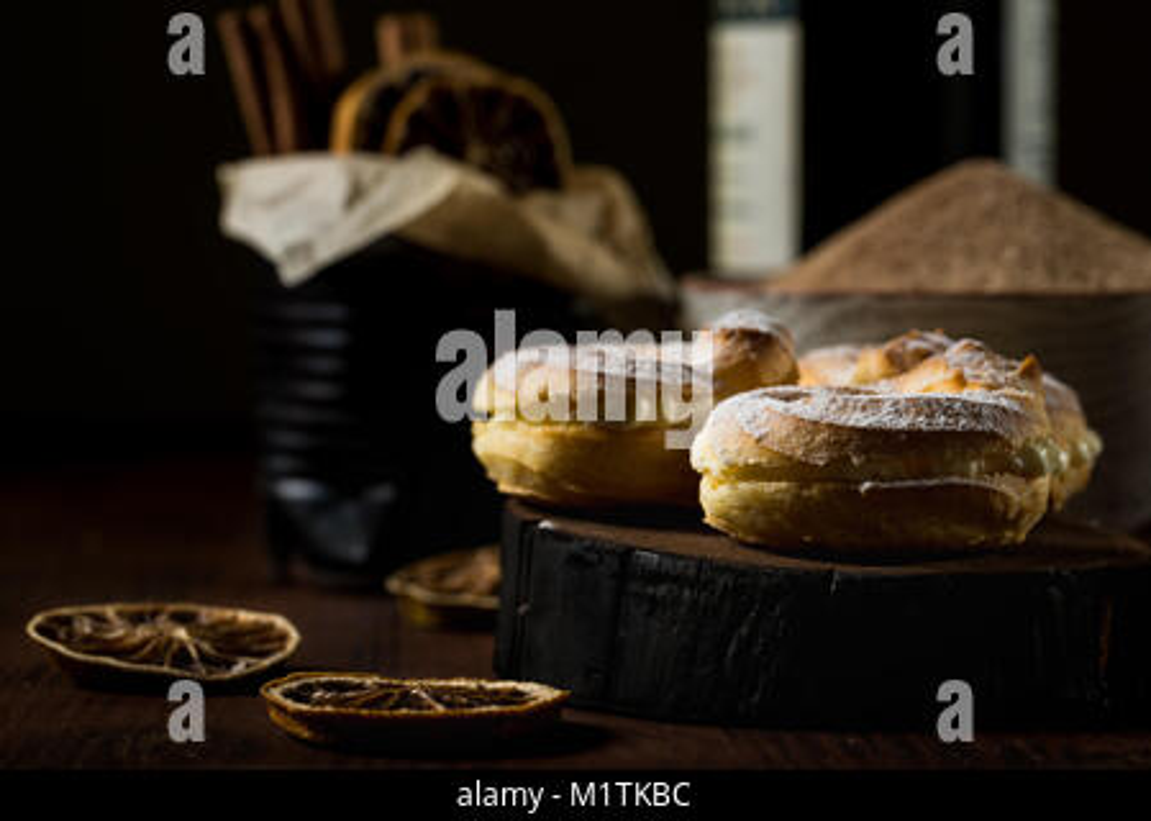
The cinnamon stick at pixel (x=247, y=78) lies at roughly 80.6 cm from the camera.
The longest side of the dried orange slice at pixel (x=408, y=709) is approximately 6.1 cm.
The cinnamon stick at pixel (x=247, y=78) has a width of 1.0 cm.
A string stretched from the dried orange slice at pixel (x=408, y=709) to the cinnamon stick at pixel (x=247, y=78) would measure 30.0 cm.
